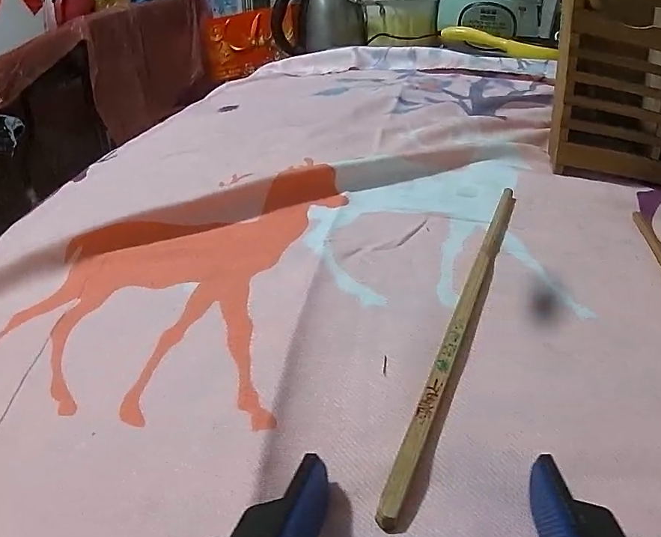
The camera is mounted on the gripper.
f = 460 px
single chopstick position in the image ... x=448, y=357
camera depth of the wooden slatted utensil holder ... 23 cm
